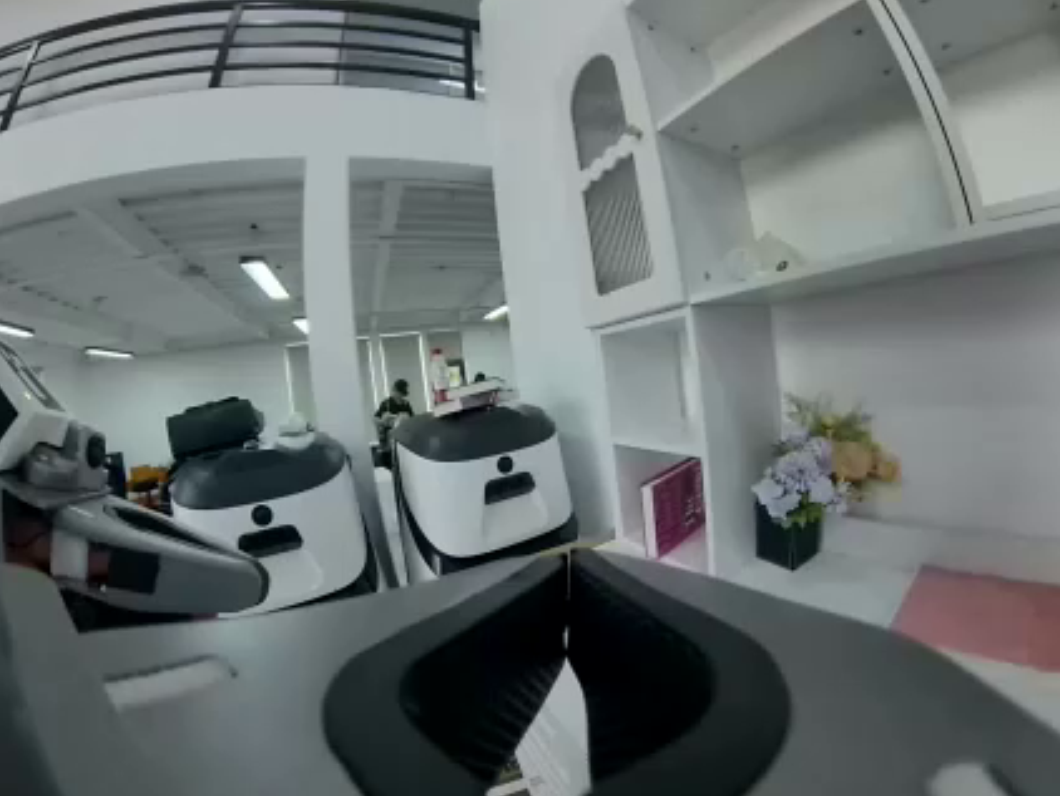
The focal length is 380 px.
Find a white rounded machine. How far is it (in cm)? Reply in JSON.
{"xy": [483, 485], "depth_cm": 107.3}
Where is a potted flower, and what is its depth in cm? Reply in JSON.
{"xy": [827, 463], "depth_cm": 52.8}
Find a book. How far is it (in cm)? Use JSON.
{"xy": [671, 500], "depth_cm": 76.4}
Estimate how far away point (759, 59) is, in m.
0.421
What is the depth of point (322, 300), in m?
1.469
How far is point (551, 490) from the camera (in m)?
1.196
